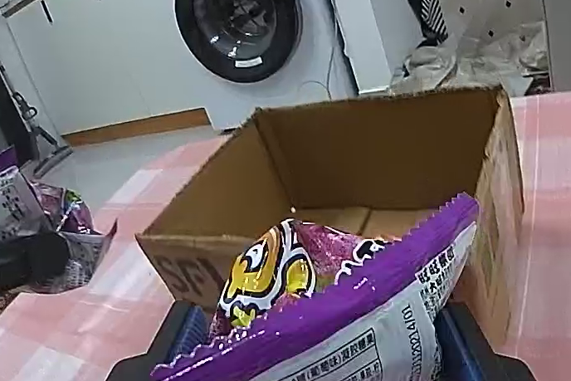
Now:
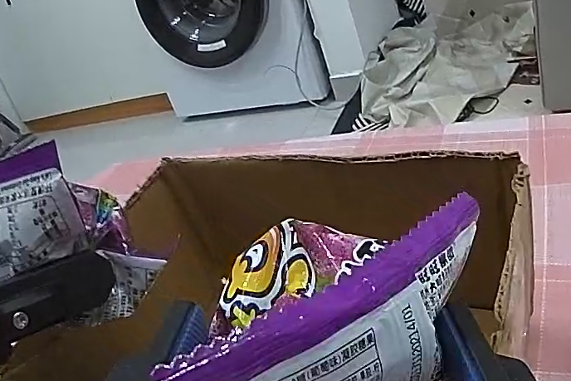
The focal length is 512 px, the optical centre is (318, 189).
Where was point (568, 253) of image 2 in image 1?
[552, 181]
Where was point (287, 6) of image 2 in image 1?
[319, 26]
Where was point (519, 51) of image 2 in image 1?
[534, 67]
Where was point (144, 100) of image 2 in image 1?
[182, 114]
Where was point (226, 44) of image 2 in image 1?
[262, 61]
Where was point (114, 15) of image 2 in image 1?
[154, 33]
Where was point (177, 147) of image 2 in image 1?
hidden
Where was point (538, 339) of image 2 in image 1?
[529, 232]
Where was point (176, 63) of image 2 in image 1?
[214, 78]
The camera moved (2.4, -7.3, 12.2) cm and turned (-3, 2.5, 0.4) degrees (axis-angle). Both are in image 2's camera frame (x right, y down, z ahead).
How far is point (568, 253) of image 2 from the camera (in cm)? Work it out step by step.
Match in image 1: (552, 181)
Lens distortion: too large to triangulate
Estimated depth ≈ 30.7 cm
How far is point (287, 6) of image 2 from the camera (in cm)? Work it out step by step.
Match in image 1: (319, 26)
Lens distortion: too large to triangulate
Estimated depth ≈ 160.0 cm
